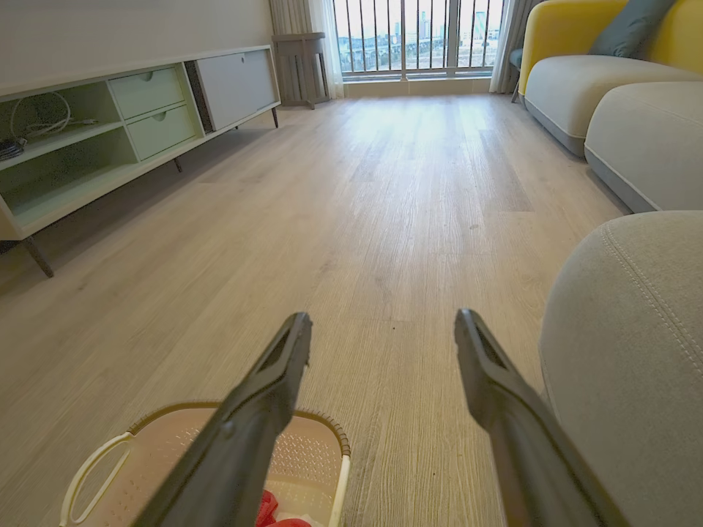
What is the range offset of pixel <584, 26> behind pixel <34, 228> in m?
Roughly 1.18 m.
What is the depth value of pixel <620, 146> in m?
Roughly 1.16 m.
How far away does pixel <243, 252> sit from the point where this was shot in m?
Roughly 1.20 m.
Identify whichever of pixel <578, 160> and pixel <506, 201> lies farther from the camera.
Pixel <578, 160>.
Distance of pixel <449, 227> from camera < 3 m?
Yes.
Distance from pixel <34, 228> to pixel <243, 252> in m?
Roughly 0.59 m.
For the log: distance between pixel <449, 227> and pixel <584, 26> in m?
Roughly 2.21 m.
